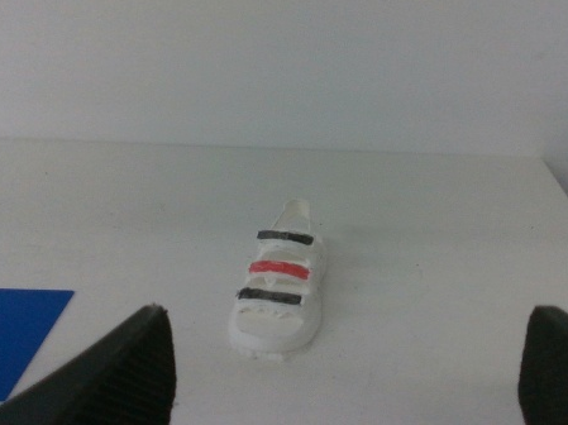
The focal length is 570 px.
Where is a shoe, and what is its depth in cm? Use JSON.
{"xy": [277, 280], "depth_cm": 37.3}
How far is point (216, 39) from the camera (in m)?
0.597
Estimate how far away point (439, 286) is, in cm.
42.2
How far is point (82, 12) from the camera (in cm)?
58.8
